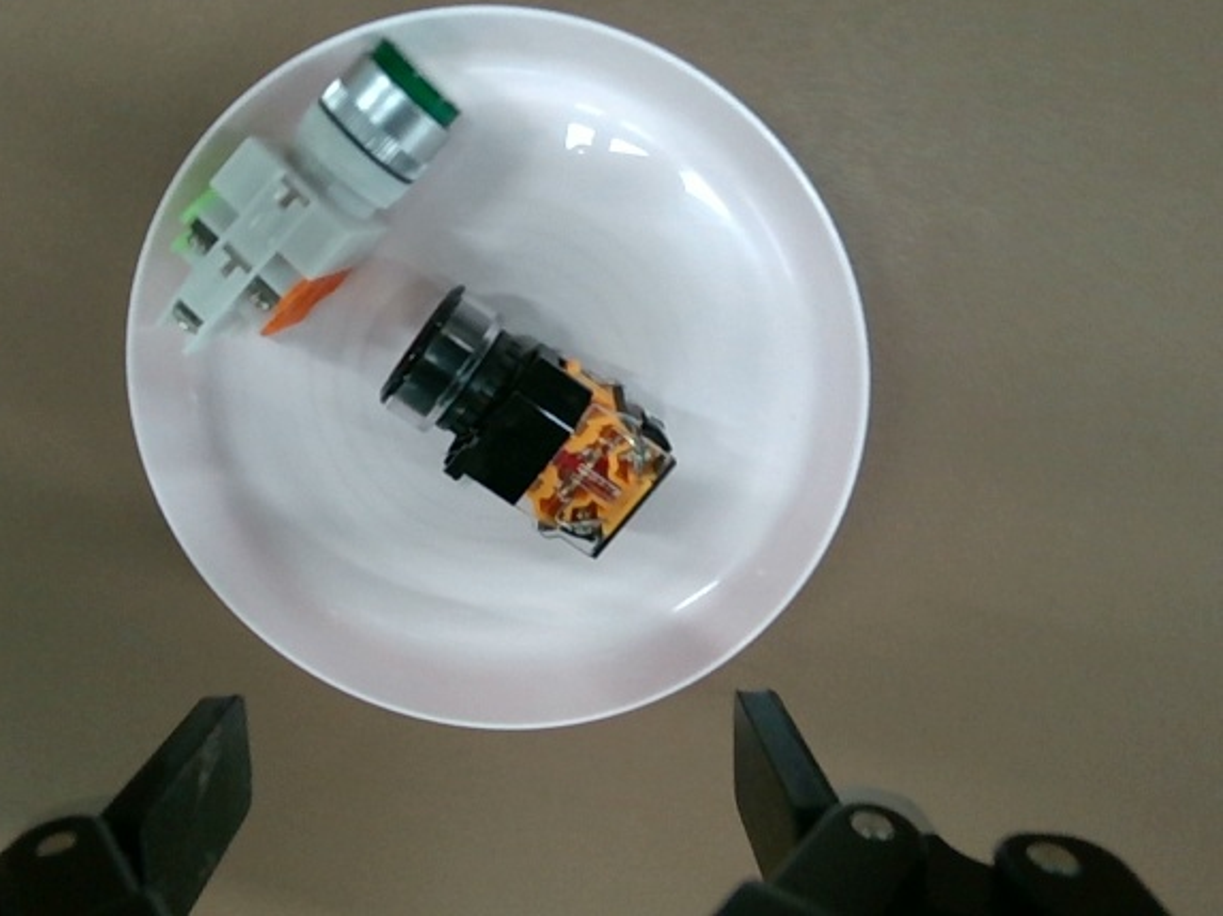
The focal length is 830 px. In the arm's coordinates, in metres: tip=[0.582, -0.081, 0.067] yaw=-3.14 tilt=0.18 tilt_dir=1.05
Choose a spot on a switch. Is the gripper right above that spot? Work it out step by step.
Switch: pixel (293, 193)
Where the gripper would land: (526, 552)
Gap right in the picture ≈ -0.045 m
Gap up in the picture ≈ 0.098 m
Picture right, in the arm's axes = (cos(yaw), sin(yaw)) = (cos(-3.14), sin(-3.14)) = (-1.000, -0.002)
Picture up, in the arm's axes = (-sin(yaw), cos(yaw)) = (0.002, -1.000)
Move = gap right × picture right + gap up × picture up = -0.045 × (-1.000, -0.002) + 0.098 × (0.002, -1.000) = (0.045, -0.098) m
Goal = tip + move = (0.582, -0.081) + (0.045, -0.098) = (0.627, -0.179) m
Distance to move = √(0.045² + (-0.098)²) = 0.108 m
Lined up (within 0.02 m)? 0.108 ≥ 0.02, so no
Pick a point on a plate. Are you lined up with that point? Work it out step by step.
Plate: pixel (733, 295)
Where the gripper would land: (526, 552)
Gap right in the picture ≈ 0.054 m
Gap up in the picture ≈ 0.072 m
Picture right, in the arm's axes = (cos(yaw), sin(yaw)) = (cos(-3.14), sin(-3.14)) = (-1.000, -0.002)
Picture up, in the arm's axes = (-sin(yaw), cos(yaw)) = (0.002, -1.000)
Move = gap right × picture right + gap up × picture up = 0.054 × (-1.000, -0.002) + 0.072 × (0.002, -1.000) = (-0.054, -0.072) m
Goal = tip + move = (0.582, -0.081) + (-0.054, -0.072) = (0.528, -0.153) m
Distance to move = √((-0.054)² + (-0.072)²) = 0.090 m
Lined up (within 0.02 m)? 0.090 ≥ 0.02, so no
